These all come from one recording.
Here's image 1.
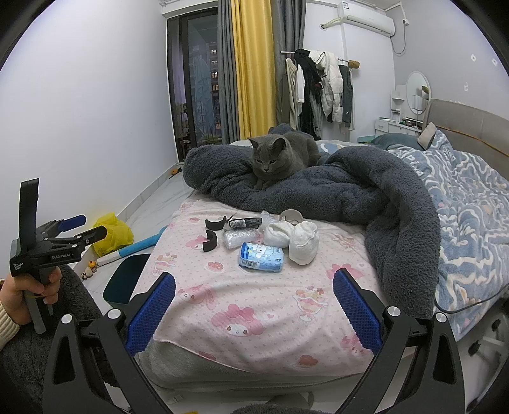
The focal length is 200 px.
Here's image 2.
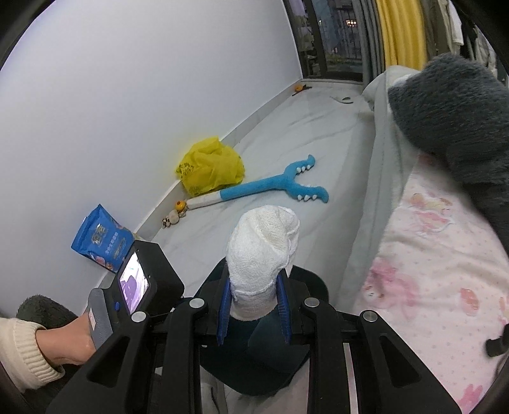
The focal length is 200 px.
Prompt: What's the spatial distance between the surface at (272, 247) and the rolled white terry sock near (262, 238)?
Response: 0.8cm

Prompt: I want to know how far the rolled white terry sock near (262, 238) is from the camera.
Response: 10.7cm

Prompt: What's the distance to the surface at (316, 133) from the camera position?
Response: 105.4cm

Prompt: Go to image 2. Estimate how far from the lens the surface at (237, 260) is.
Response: 10.2cm

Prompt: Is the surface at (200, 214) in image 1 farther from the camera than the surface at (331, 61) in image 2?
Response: no

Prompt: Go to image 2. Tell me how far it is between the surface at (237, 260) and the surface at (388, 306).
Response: 12.0cm

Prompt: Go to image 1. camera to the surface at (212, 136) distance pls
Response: 249.6cm

